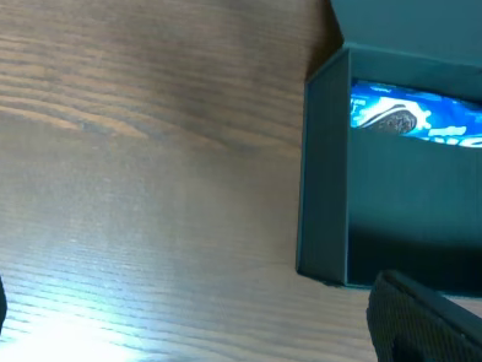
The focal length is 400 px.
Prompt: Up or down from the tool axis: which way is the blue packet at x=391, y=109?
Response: Down

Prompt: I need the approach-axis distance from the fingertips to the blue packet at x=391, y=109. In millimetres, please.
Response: Approximately 245 mm

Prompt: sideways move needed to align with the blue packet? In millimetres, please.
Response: Right: 177 mm

